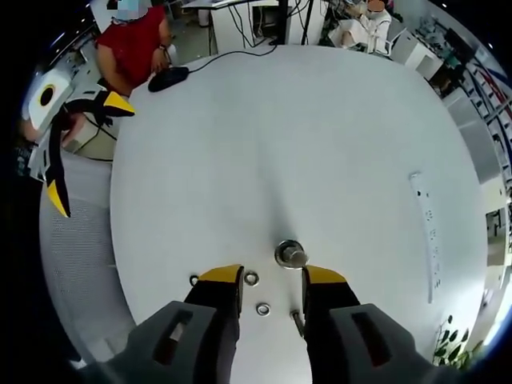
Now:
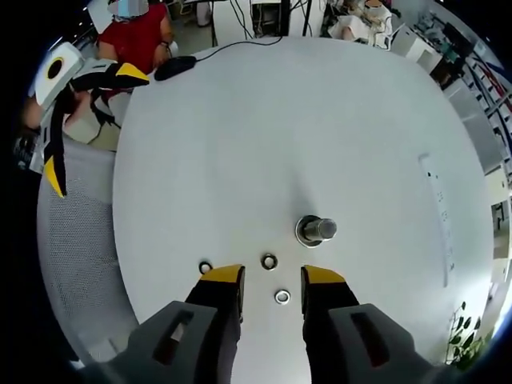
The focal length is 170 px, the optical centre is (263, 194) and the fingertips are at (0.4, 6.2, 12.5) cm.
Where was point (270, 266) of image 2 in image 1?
[252, 282]
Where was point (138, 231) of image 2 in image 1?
[135, 242]
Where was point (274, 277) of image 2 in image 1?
[256, 292]
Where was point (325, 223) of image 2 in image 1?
[296, 255]
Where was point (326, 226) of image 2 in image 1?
[297, 258]
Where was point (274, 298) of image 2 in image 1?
[256, 310]
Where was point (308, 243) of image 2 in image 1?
[285, 265]
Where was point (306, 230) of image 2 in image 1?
[283, 254]
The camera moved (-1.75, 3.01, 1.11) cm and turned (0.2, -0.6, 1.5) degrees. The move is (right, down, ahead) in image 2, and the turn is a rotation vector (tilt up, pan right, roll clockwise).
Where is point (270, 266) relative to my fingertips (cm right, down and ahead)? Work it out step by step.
Match in image 1: (252, 282)
Lens distortion: too large to triangulate
Depth ≈ 18.8 cm
Right of the camera ≈ 0.8 cm
Down from the camera ≈ 8.5 cm
Offset = (right, down, depth) - fingertips = (0.8, 8.5, 18.8) - (0.4, 6.2, 12.5) = (0.4, 2.3, 6.3) cm
Is that point where the fingertips would close? no
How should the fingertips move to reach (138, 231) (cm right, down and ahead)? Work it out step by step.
Match in image 1: (135, 242)
Lens distortion: too large to triangulate
Depth ≈ 20.1 cm
Right of the camera ≈ -18.7 cm
Down from the camera ≈ 5.5 cm
Offset = (right, down, depth) - fingertips = (-18.7, 5.5, 20.1) - (0.4, 6.2, 12.5) = (-19.1, -0.7, 7.6) cm
Is that point where the fingertips would close? no
